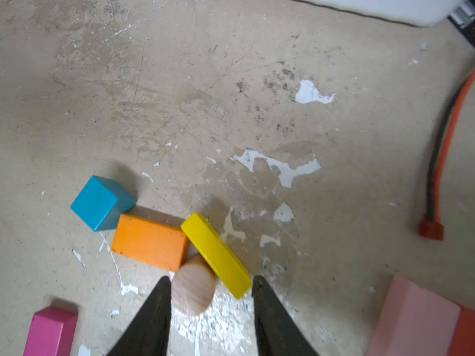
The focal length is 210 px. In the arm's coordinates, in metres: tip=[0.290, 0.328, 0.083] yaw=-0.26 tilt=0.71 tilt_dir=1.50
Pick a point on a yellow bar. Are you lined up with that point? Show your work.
Yellow bar: pixel (215, 254)
Going straight down, the gripper lands at: (219, 268)
Error right in the image ≈ -0.003 m
Error up in the image ≈ 0.008 m
Image right, in the arm's axes = (cos(yaw), sin(yaw)) = (cos(-0.26), sin(-0.26)) = (0.966, -0.257)
Image up, in the arm's axes = (-sin(yaw), cos(yaw)) = (0.257, 0.966)
Move = error right * image right + error up * image up = -0.003 * (0.966, -0.257) + 0.008 * (0.257, 0.966) = (-0.001, 0.008) m
Goal = tip + move = (0.290, 0.328) + (-0.001, 0.008) = (0.289, 0.336) m
Length of the move = sqrt((-0.001)^2 + 0.008^2) = 0.008 m
Lined up (within 0.02 m)? 0.008 < 0.02, so yes
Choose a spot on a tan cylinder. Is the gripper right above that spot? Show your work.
Tan cylinder: pixel (192, 291)
Going straight down, the gripper lands at: (219, 268)
Error right in the image ≈ -0.018 m
Error up in the image ≈ -0.013 m
Image right, in the arm's axes = (cos(yaw), sin(yaw)) = (cos(-0.26), sin(-0.26)) = (0.966, -0.257)
Image up, in the arm's axes = (-sin(yaw), cos(yaw)) = (0.257, 0.966)
Move = error right * image right + error up * image up = -0.018 * (0.966, -0.257) + (-0.013) * (0.257, 0.966) = (-0.021, -0.008) m
Goal = tip + move = (0.290, 0.328) + (-0.021, -0.008) = (0.269, 0.320) m
Length of the move = sqrt((-0.021)^2 + (-0.008)^2) = 0.022 m
Lined up (within 0.02 m)? 0.022 >= 0.02, so no
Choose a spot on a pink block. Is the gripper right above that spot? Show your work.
Pink block: pixel (413, 316)
Going straight down, the gripper lands at: (219, 268)
Error right in the image ≈ 0.118 m
Error up in the image ≈ -0.026 m
Image right, in the arm's axes = (cos(yaw), sin(yaw)) = (cos(-0.26), sin(-0.26)) = (0.966, -0.257)
Image up, in the arm's axes = (-sin(yaw), cos(yaw)) = (0.257, 0.966)
Move = error right * image right + error up * image up = 0.118 * (0.966, -0.257) + (-0.026) * (0.257, 0.966) = (0.107, -0.055) m
Goal = tip + move = (0.290, 0.328) + (0.107, -0.055) = (0.397, 0.273) m
Length of the move = sqrt(0.107^2 + (-0.055)^2) = 0.120 m
Lined up (within 0.02 m)? 0.120 >= 0.02, so no
